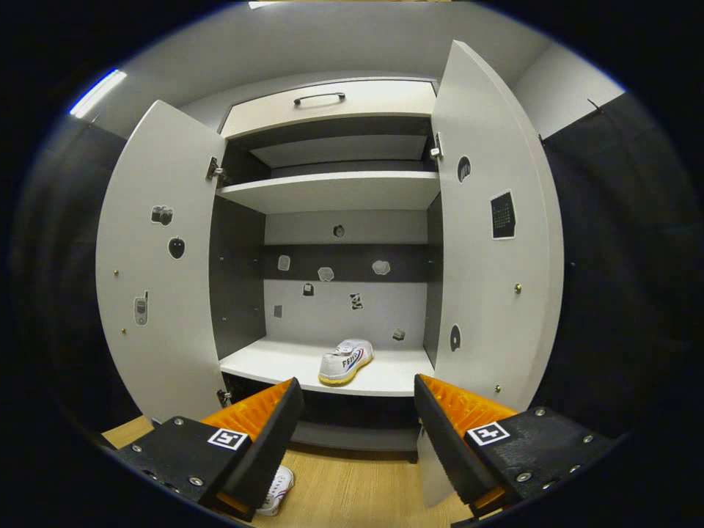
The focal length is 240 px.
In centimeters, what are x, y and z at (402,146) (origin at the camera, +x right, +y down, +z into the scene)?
(15.1, -40.0, 60.5)

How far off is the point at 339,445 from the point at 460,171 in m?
0.74

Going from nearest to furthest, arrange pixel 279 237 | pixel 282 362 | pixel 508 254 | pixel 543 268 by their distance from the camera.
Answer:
pixel 543 268 < pixel 508 254 < pixel 282 362 < pixel 279 237

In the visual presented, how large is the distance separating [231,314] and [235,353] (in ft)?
0.45

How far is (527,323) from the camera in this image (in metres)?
0.14

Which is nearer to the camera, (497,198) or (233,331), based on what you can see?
(497,198)

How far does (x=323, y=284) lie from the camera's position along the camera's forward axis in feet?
2.57

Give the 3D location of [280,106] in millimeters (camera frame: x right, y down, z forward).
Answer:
(-189, -474, 463)

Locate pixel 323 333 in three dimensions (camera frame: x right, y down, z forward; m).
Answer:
(-0.103, 0.278, 0.790)

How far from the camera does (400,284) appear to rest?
0.76 m

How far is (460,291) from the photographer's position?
1.042 feet

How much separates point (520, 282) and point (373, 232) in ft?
2.04

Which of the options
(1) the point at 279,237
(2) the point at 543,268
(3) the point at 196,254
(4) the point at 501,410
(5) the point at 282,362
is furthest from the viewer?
(1) the point at 279,237

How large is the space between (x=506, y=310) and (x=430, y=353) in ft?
1.61

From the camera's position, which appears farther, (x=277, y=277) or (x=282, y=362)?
(x=277, y=277)

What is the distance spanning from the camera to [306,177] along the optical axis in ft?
1.57

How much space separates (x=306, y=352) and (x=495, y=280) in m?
0.63

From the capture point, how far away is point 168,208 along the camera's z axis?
0.35 m

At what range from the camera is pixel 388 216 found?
754 millimetres

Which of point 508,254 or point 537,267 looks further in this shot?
point 508,254

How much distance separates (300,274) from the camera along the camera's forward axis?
788 millimetres

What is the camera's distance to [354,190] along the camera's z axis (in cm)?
54.5

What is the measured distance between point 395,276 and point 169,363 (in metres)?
0.70
